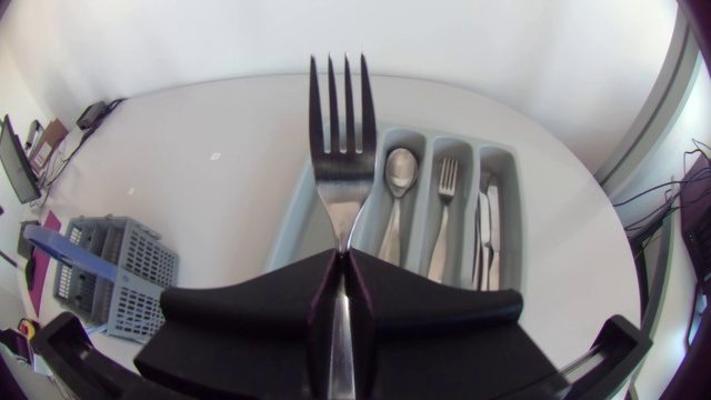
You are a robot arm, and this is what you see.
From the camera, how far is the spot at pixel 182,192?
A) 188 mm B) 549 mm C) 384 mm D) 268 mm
C
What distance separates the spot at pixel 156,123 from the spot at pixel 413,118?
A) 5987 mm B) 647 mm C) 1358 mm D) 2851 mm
B
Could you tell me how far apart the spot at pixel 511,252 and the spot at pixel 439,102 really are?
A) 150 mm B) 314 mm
B
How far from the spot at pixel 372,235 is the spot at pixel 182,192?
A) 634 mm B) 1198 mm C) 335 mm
C
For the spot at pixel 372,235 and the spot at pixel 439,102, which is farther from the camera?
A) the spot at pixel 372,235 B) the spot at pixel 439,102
B
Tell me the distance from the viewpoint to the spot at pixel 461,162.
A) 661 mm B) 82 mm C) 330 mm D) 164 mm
C
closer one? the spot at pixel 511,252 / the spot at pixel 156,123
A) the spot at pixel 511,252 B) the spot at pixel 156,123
A
